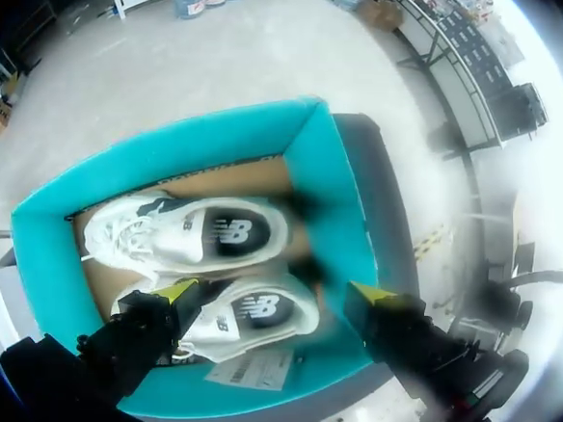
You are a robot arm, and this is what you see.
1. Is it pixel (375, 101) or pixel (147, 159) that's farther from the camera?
Pixel (375, 101) is further.
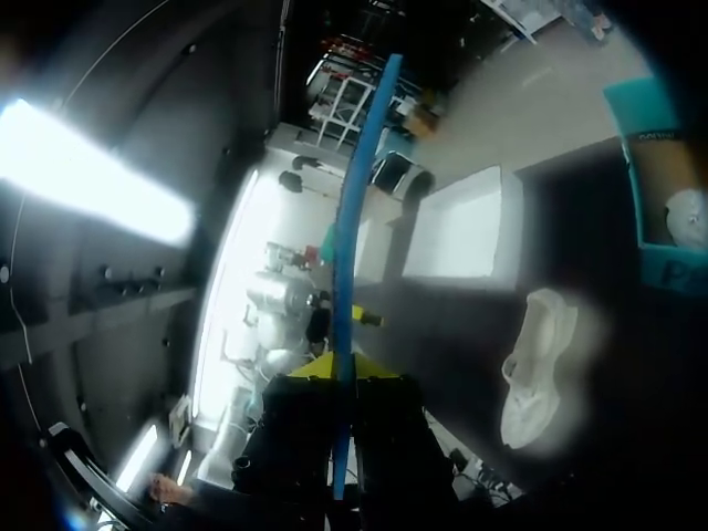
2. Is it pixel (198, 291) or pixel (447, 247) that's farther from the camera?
Pixel (198, 291) is further.
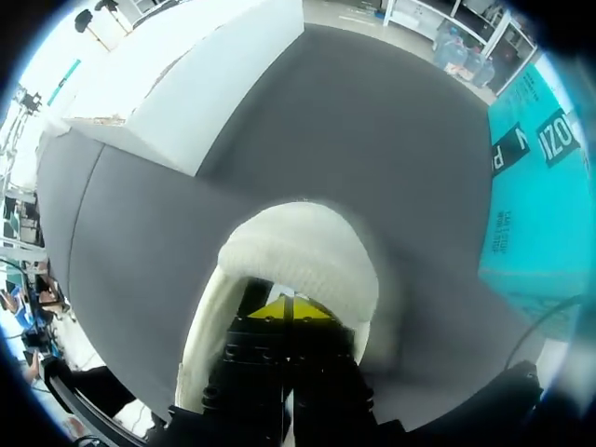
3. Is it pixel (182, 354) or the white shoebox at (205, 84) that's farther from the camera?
Pixel (182, 354) is further.
